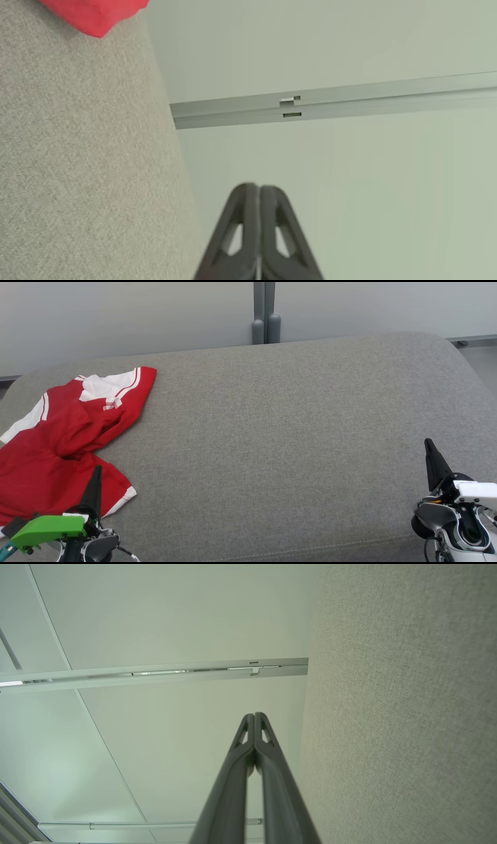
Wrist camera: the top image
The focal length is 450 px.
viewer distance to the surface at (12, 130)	7.1 in.
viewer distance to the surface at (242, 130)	33.3 in.
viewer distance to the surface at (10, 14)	7.2 in.
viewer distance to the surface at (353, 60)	29.4 in.
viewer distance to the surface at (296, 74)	30.1 in.
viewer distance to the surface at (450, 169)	33.7 in.
